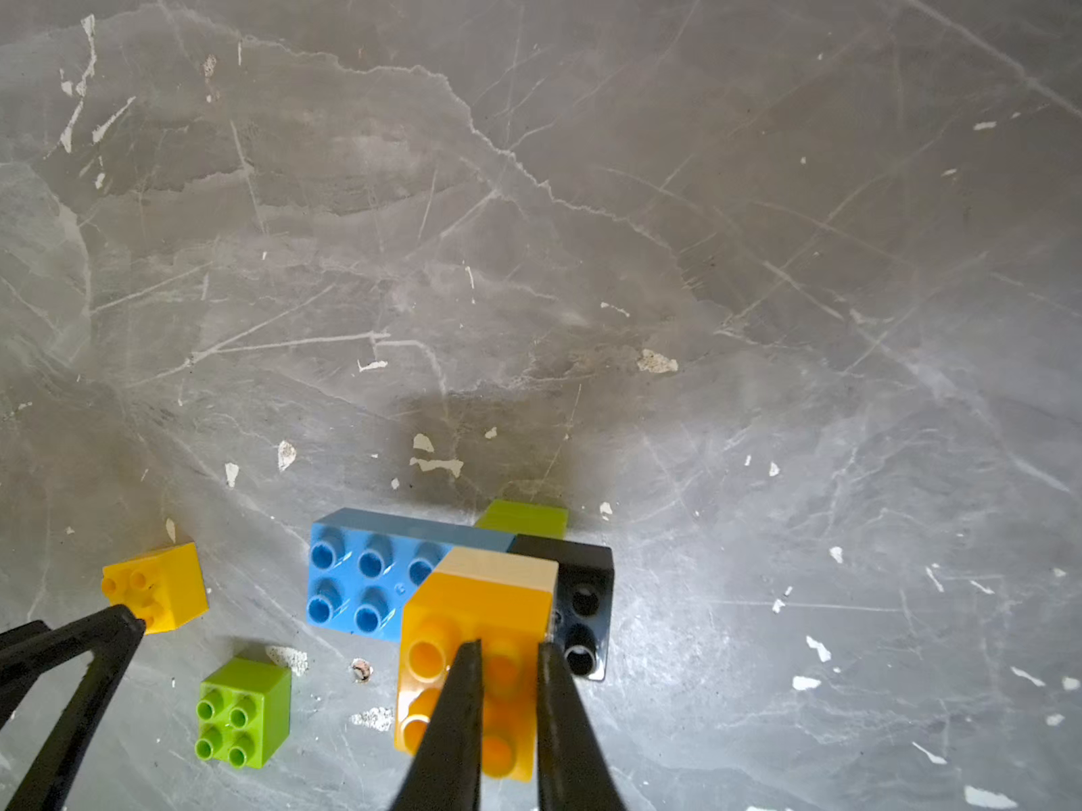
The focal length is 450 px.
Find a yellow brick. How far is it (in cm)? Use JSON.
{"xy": [155, 584], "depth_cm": 18.1}
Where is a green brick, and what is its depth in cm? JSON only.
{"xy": [245, 694], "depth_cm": 18.4}
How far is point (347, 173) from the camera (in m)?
0.182
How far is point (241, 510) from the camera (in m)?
0.197
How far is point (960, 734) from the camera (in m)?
0.161
